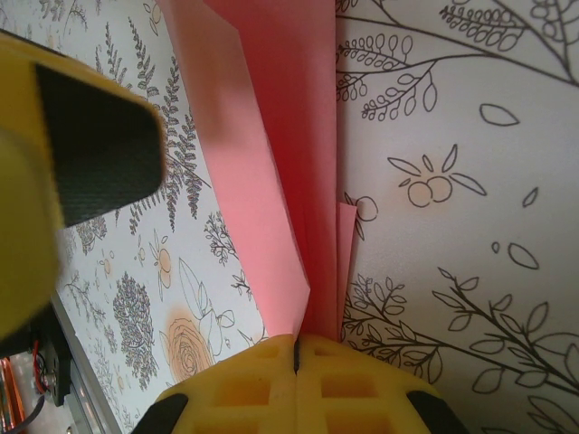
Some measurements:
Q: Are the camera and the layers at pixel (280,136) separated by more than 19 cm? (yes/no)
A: no
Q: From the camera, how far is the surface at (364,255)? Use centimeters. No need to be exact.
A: 8
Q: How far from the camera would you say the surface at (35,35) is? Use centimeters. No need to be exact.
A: 28
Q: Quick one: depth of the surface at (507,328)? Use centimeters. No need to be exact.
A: 6
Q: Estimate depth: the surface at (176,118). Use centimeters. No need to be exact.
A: 13
